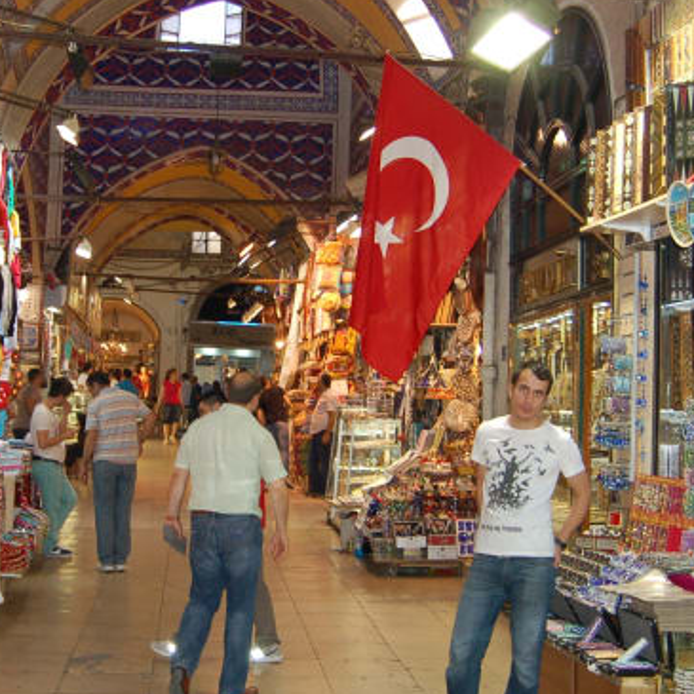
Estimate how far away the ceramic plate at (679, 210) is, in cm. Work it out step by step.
Endpoints: (677, 181), (681, 247)
Actual size ≈ 27.4 cm
Apparent size = √((681 − 677)² + (247 − 181)²) = 66 px
Focal length ≈ 1240 px
Distance = focal length × actual size ÷ apparent size = 1240 × 27.4 ÷ 66 = 514.8 cm
